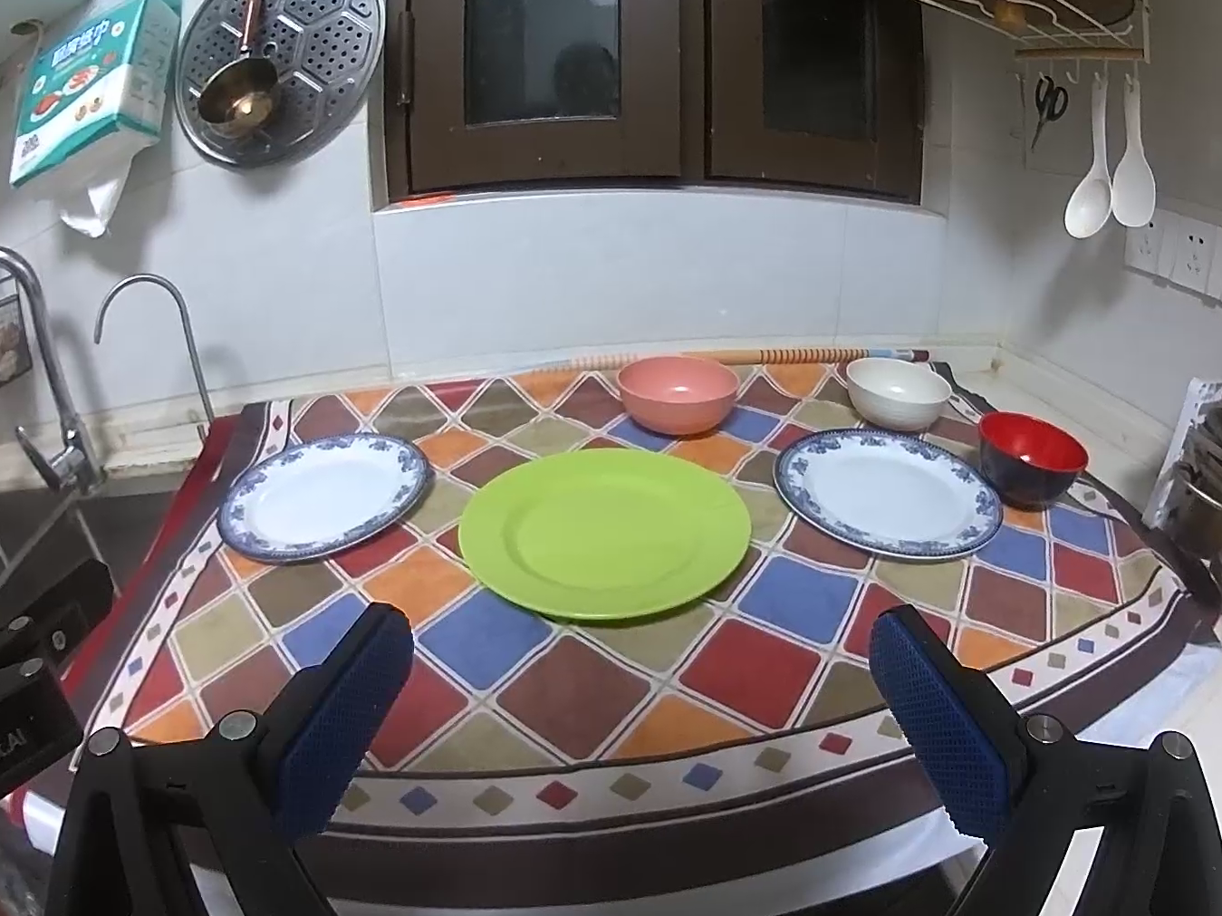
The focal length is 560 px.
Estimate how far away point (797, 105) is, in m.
0.61
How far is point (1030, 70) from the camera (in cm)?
48.7
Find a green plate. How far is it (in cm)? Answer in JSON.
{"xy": [606, 534], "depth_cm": 40.6}
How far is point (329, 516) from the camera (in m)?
0.42
